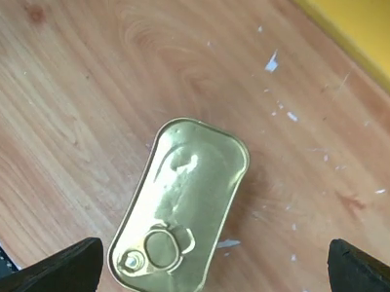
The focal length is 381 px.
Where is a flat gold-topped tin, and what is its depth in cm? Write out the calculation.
Position in the image: (179, 210)
Edge pixels: (134, 193), (223, 227)
Apparent size = √((223 - 134)² + (227 - 193)²) = 95 px
Actual size ≈ 5.3 cm
Distance = focal length × actual size / apparent size = 381 × 5.3 / 95 = 21.3 cm
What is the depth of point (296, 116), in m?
0.272
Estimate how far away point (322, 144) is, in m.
0.271
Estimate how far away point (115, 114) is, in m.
0.264
